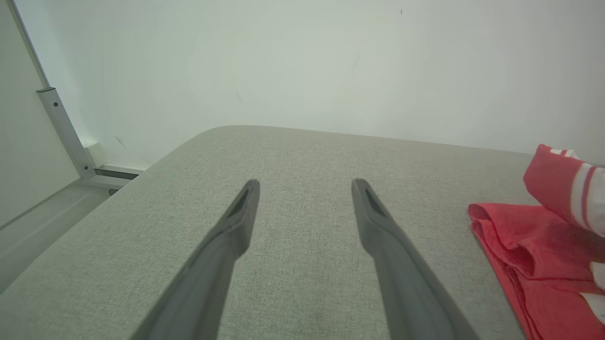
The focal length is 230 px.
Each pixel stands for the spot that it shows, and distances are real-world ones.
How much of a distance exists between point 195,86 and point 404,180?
0.651 metres

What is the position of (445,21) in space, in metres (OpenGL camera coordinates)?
(0.325, 0.367, -0.507)

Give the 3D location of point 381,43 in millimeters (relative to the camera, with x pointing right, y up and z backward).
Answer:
(190, 337, -552)

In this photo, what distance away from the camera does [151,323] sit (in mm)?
51

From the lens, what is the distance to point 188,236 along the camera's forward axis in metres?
0.242

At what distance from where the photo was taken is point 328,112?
2.160ft

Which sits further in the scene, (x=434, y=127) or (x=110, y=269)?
(x=434, y=127)

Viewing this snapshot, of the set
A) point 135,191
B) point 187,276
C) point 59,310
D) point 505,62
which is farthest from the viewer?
point 505,62

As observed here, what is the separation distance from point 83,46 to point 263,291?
3.108 ft

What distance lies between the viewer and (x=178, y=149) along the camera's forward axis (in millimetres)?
436

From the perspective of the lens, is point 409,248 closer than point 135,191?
Yes

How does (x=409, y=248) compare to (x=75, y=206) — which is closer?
(x=409, y=248)

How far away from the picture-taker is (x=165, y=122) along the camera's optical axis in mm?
756

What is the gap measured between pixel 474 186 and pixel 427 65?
1.258 ft

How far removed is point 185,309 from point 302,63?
647mm

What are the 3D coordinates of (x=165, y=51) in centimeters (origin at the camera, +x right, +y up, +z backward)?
(-40.0, 37.2, -63.9)

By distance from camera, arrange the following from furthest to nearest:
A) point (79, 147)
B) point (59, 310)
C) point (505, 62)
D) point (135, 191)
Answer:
point (79, 147) > point (505, 62) > point (135, 191) > point (59, 310)

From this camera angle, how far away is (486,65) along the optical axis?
54.0 centimetres

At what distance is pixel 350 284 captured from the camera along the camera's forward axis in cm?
20.8

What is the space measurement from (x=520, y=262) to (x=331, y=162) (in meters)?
0.252

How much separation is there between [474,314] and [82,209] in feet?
3.614

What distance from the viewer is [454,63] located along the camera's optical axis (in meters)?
0.549

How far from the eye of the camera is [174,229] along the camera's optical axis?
25.0 centimetres
